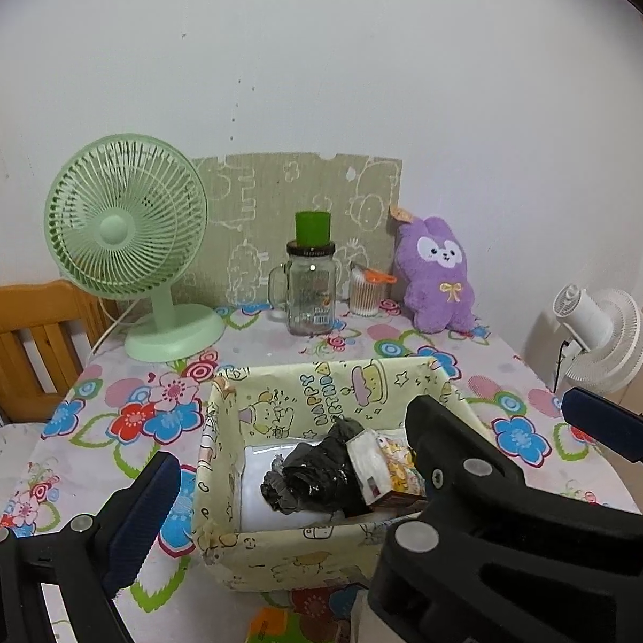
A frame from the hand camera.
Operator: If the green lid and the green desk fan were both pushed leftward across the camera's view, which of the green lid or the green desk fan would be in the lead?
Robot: the green desk fan
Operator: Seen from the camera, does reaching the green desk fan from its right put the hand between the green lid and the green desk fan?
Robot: yes
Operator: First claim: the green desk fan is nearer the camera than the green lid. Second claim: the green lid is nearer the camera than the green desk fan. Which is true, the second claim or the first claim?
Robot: the first claim
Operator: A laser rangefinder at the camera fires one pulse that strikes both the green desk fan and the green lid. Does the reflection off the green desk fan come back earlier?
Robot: yes
